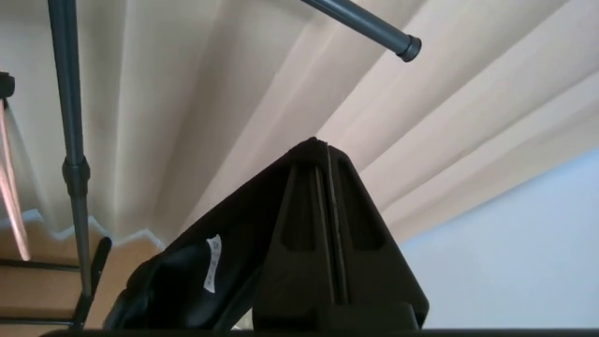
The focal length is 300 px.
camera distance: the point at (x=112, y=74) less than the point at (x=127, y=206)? yes
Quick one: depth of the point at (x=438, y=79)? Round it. 56cm
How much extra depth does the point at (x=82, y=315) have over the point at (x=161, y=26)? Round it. 46cm
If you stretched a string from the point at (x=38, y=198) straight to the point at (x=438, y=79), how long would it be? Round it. 108cm
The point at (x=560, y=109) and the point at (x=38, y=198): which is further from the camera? the point at (x=38, y=198)
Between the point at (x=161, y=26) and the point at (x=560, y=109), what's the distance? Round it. 78cm
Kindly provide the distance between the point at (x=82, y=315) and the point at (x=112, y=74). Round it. 84cm
